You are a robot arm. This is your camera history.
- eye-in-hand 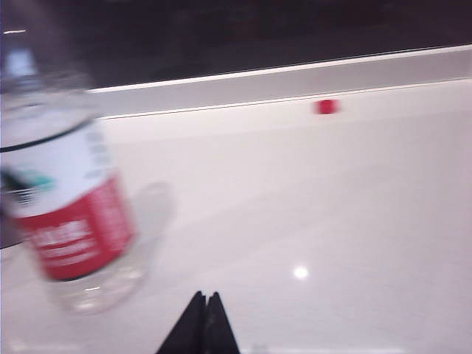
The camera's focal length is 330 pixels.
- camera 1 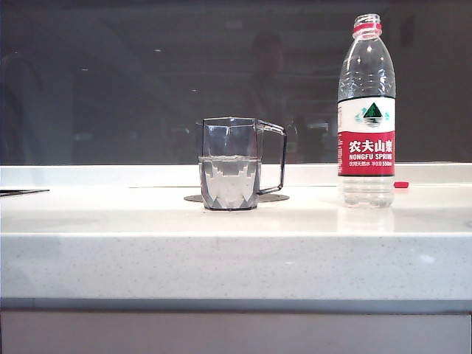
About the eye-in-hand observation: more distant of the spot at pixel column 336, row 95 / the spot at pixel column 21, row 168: The spot at pixel column 336, row 95.
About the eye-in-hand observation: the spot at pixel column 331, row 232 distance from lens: 28 cm.
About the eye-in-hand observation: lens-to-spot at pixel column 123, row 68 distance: 63 cm.
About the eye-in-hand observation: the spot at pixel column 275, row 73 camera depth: 59 cm.
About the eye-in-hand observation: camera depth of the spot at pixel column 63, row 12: 58 cm.
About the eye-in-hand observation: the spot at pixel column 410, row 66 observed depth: 57 cm.
